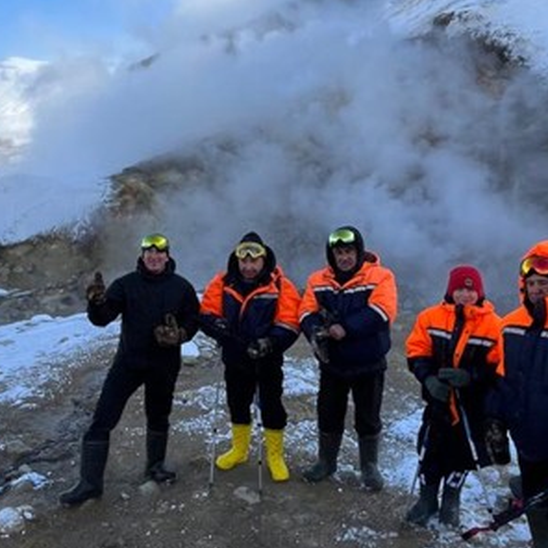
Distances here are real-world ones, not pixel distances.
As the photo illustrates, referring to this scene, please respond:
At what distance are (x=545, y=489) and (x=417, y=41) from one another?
1690cm

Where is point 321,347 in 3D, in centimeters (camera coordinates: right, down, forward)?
(31, 48, 447)

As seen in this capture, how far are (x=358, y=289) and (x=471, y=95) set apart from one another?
13.5 m

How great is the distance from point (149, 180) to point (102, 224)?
1.72m

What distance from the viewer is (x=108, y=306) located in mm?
4700

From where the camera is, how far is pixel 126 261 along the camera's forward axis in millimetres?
15170

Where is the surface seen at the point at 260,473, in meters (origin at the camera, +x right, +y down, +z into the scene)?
(-0.10, 1.42, 4.84)

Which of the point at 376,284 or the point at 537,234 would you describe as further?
the point at 537,234

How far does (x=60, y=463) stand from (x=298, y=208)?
10618 millimetres

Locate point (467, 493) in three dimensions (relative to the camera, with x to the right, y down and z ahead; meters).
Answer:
(1.40, 1.58, 4.91)

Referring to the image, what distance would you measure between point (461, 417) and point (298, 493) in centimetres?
142

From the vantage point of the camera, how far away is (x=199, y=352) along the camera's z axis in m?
8.59

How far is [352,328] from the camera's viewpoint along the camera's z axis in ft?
14.5

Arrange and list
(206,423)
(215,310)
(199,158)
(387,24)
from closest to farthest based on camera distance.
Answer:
(215,310)
(206,423)
(199,158)
(387,24)

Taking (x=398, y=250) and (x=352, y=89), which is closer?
(x=398, y=250)

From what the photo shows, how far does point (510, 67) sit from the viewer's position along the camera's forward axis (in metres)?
16.4

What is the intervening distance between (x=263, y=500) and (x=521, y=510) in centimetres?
183

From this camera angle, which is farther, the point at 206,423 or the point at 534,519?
the point at 206,423

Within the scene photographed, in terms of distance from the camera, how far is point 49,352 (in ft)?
28.1

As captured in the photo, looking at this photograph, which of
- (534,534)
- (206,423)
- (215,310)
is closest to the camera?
(534,534)

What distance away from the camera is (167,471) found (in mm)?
5039

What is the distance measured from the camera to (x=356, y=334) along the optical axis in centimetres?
441

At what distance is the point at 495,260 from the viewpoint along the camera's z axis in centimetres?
1244
